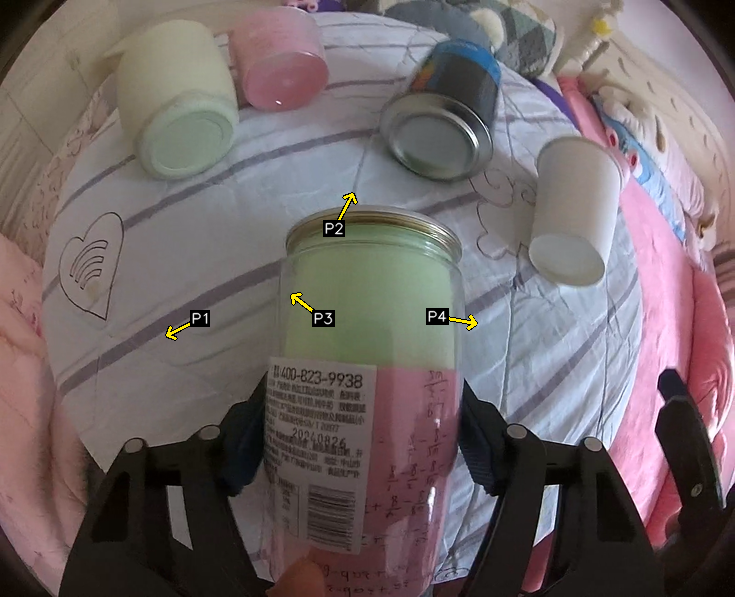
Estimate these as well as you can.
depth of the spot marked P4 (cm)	14
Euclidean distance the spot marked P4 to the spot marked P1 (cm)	16
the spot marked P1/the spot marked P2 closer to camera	spot marked P1
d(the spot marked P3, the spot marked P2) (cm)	9
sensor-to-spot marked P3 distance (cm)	8
